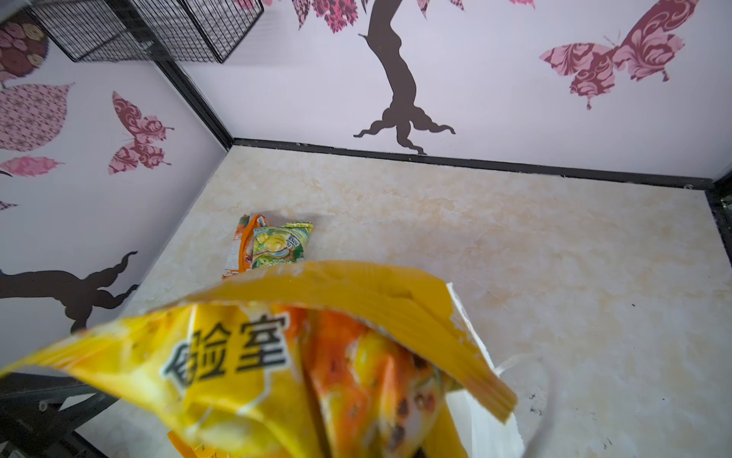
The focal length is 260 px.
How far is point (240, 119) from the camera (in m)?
0.778
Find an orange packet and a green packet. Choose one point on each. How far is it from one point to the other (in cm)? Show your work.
Orange packet: at (237, 264), depth: about 56.1 cm
Green packet: at (280, 242), depth: about 51.4 cm
Gap across the image: about 11.9 cm
Depth gap = 56.1 - 51.4 = 4.7 cm
Total distance = sqrt(gap across the image^2 + depth gap^2) = sqrt(11.9^2 + 4.7^2) = 12.8 cm
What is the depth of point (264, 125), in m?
0.767
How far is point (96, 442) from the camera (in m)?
0.474
